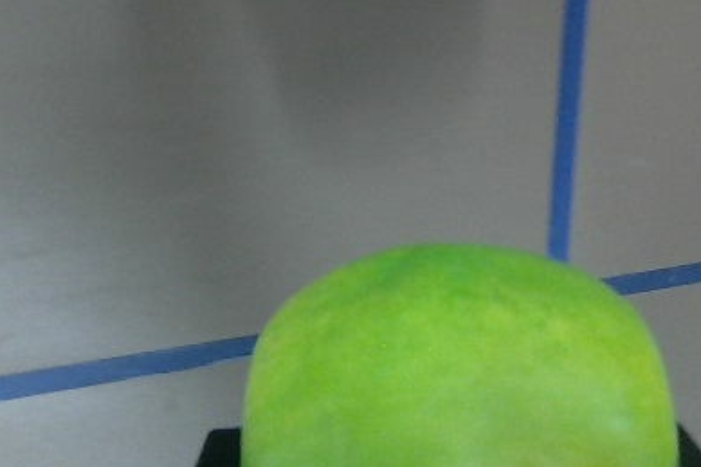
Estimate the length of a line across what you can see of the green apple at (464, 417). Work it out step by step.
True size: about 7.3 cm
Edge pixels: (244, 417), (674, 417)
Size in pixels = 674 - 244 = 430 px
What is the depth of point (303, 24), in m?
0.289
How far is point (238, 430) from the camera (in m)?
0.151
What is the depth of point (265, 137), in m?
0.298
